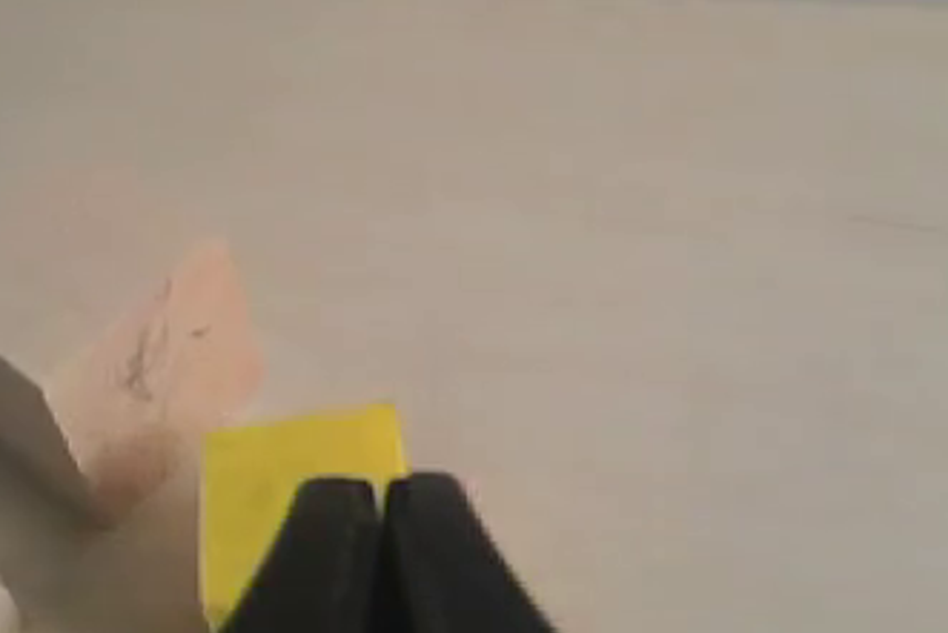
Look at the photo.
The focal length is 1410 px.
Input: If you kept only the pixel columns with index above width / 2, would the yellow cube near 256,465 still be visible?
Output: no
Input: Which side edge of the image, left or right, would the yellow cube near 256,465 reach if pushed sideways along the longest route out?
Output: right
